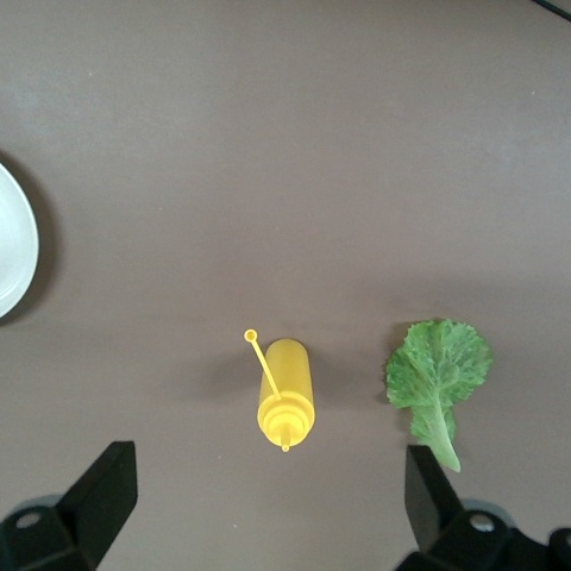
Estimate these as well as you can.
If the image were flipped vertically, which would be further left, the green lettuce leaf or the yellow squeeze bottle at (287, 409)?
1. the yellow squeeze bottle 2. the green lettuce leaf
1

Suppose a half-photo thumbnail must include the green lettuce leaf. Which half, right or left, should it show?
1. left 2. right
2

